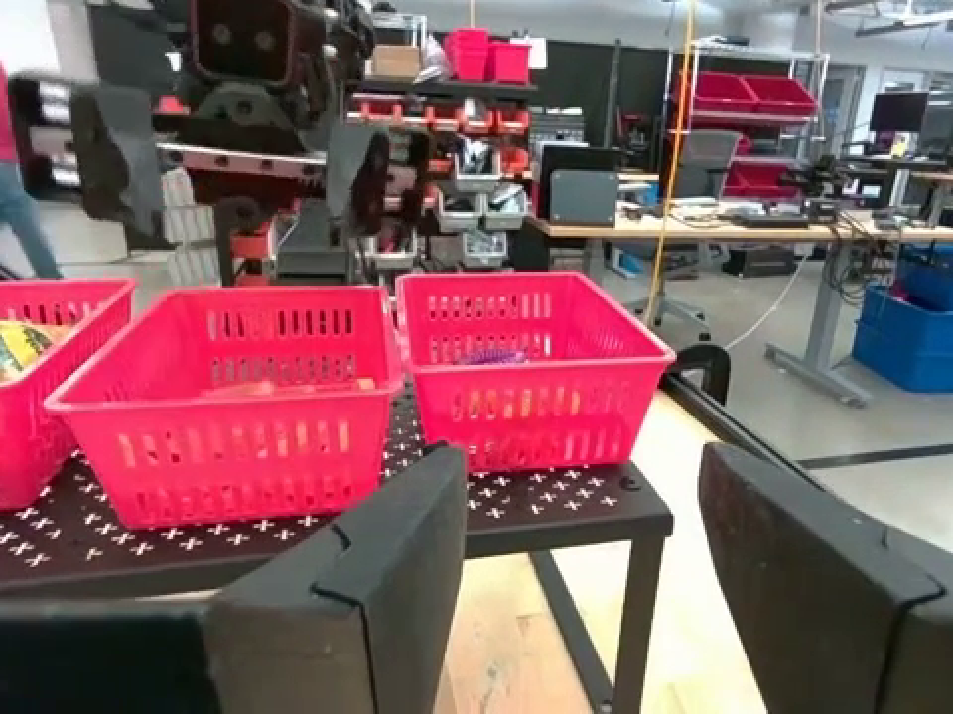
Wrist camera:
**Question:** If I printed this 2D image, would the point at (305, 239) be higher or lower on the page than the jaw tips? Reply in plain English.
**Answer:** In the 2D image, the point at (305, 239) appears higher than the jaw tips.

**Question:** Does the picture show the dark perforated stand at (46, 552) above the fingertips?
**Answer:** No.

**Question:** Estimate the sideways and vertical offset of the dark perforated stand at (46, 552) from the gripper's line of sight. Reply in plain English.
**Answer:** 0.177 meters to the left and 0.086 meters down.

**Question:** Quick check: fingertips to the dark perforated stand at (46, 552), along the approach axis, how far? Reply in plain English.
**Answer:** The dark perforated stand at (46, 552) is 0.088 meters ahead.

